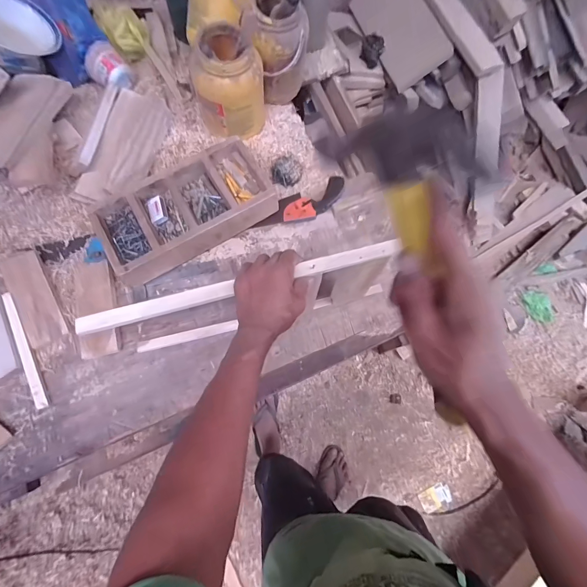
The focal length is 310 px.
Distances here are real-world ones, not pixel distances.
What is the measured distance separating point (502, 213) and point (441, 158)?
0.42 metres

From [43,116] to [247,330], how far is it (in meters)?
0.71

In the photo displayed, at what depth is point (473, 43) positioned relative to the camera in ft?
3.33

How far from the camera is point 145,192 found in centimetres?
69.8

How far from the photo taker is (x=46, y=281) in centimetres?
69.6

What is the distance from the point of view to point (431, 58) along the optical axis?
103.3 cm

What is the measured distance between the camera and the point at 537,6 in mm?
1066

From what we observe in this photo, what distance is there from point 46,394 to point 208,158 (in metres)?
0.60

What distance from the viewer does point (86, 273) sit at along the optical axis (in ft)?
2.33

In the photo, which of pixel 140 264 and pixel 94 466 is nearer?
pixel 140 264

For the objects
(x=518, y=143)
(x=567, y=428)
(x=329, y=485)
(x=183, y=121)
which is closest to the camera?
(x=183, y=121)

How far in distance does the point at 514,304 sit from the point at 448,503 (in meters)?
0.90

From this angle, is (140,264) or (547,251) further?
(547,251)

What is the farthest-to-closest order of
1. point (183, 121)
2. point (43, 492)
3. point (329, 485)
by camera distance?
point (329, 485)
point (43, 492)
point (183, 121)

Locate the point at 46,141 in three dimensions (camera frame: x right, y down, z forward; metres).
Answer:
(-0.543, -0.333, 0.689)

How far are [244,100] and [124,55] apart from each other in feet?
1.31

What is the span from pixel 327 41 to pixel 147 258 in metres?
0.81

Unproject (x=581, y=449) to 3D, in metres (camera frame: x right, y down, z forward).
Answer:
(1.253, 0.678, 1.364)

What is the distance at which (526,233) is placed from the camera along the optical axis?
1.46m

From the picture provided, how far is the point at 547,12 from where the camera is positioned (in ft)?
3.47

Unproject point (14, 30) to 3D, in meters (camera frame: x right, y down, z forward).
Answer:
(-0.614, -0.577, 0.689)

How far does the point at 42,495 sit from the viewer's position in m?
0.91

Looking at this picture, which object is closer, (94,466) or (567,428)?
(94,466)
